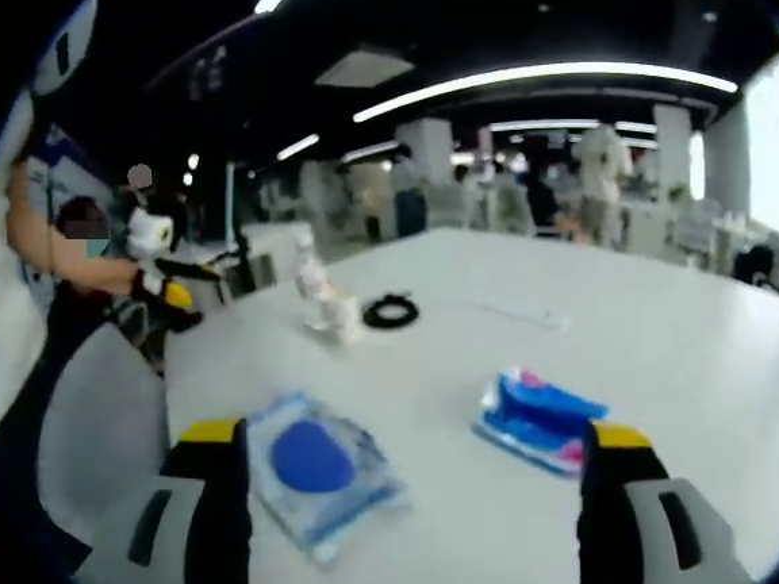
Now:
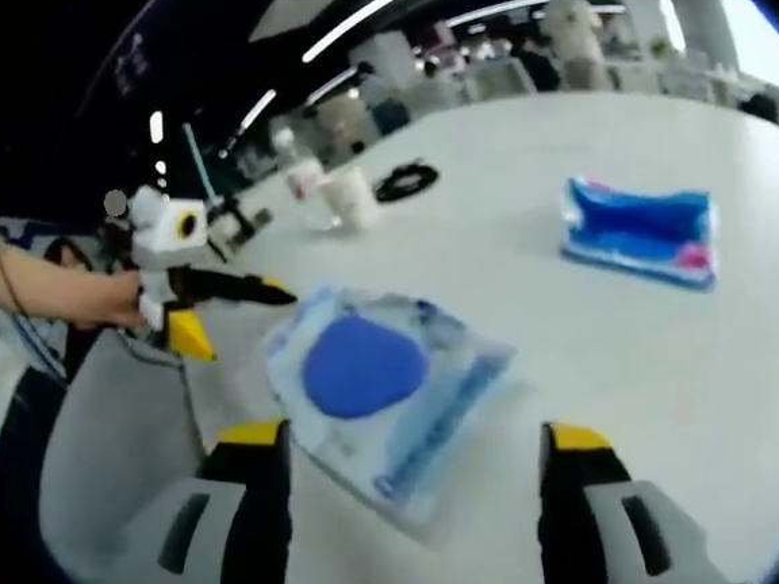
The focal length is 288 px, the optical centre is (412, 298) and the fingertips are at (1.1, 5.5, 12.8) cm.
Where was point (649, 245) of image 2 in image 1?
[544, 436]
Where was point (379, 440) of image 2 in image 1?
[313, 509]
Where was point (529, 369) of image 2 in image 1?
[417, 500]
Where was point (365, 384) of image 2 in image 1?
[313, 474]
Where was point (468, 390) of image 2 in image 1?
[374, 500]
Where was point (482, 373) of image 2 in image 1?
[385, 493]
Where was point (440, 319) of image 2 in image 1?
[371, 450]
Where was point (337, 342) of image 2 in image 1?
[300, 437]
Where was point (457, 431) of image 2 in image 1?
[360, 520]
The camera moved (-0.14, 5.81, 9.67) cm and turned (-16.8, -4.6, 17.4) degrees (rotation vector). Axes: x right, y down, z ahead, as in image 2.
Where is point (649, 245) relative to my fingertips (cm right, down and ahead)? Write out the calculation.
In image 1: (544, 436)
Lens distortion: too large to triangulate
Depth ≈ 15.9 cm
Right of the camera ≈ 17.9 cm
Down from the camera ≈ -4.0 cm
Offset = (right, down, depth) − fingertips = (17.9, -4.0, 15.9) − (1.1, 5.5, 12.8) = (16.8, -9.5, 3.1) cm
Would the fingertips close on that exact spot? no
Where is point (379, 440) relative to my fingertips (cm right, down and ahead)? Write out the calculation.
In image 1: (313, 509)
Lens distortion: too large to triangulate
Depth ≈ 13.6 cm
Right of the camera ≈ -1.7 cm
Down from the camera ≈ 7.4 cm
Offset = (right, down, depth) − fingertips = (-1.7, 7.4, 13.6) − (1.1, 5.5, 12.8) = (-2.8, 1.9, 0.8) cm
Would the fingertips close on that exact spot? no
